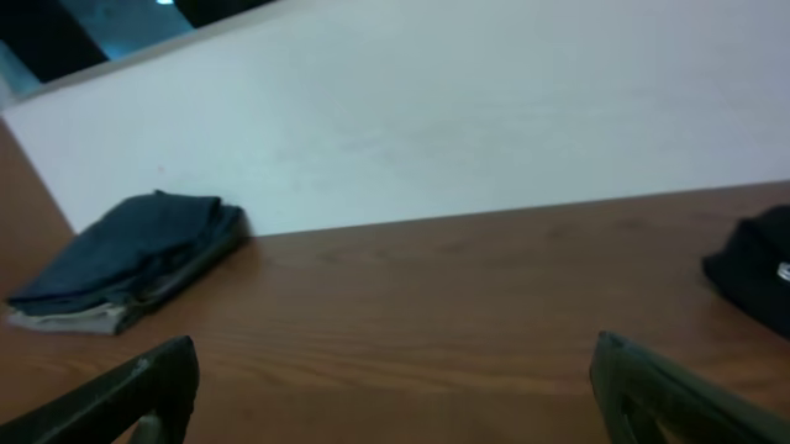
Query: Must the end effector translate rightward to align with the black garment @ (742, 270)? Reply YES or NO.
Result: YES
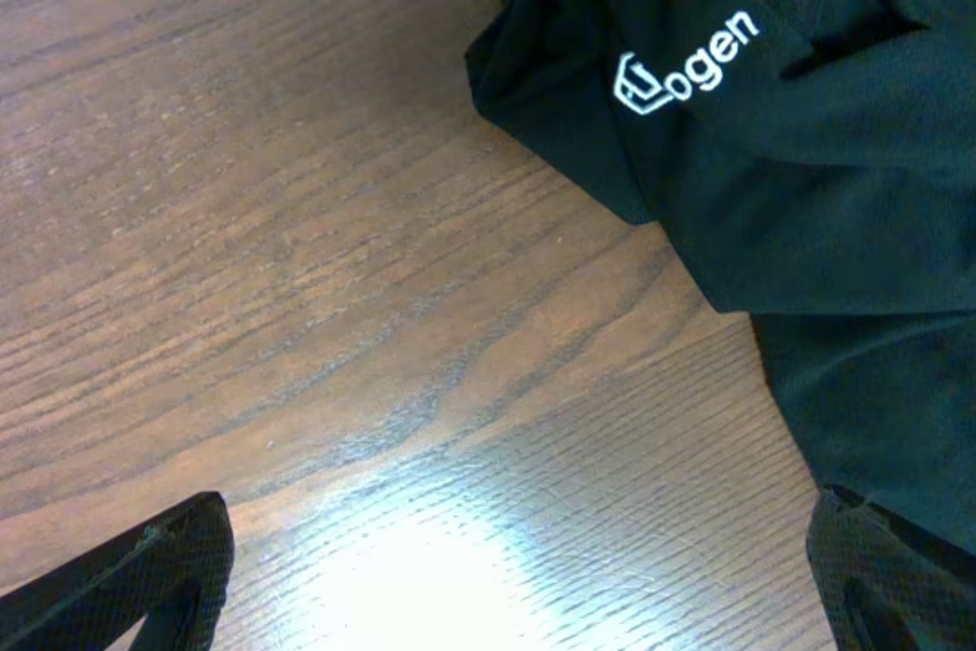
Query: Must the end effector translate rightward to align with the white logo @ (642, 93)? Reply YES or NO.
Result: YES
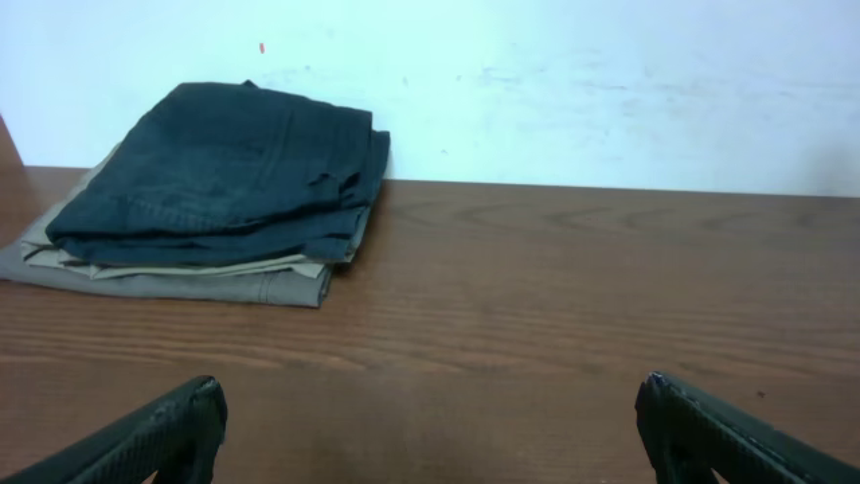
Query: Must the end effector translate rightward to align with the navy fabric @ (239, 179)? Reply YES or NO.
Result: NO
